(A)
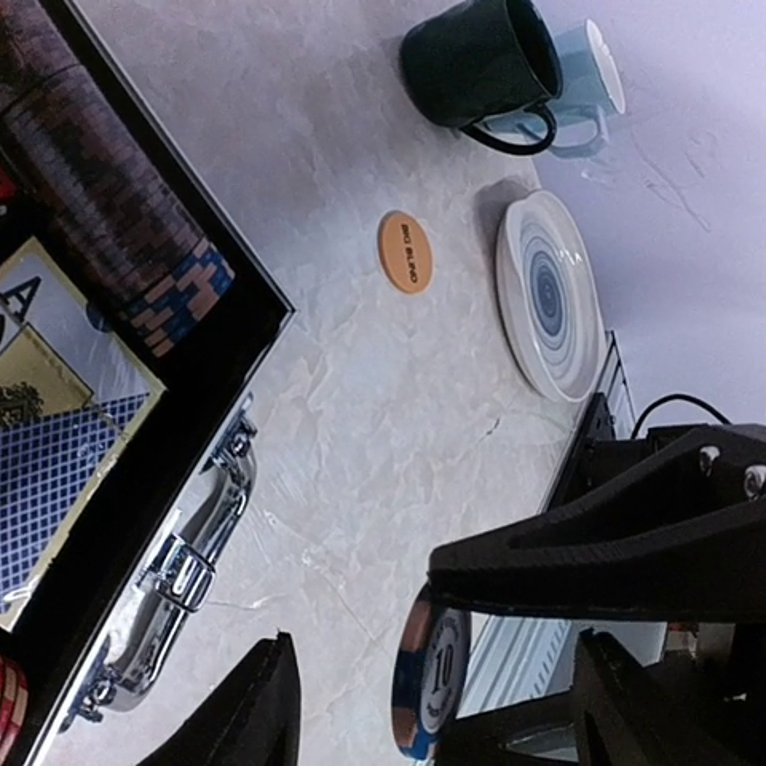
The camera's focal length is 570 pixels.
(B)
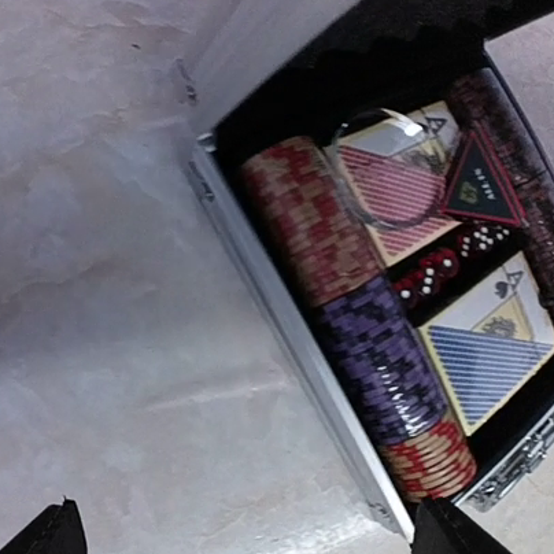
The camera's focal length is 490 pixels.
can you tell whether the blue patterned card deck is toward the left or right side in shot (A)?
left

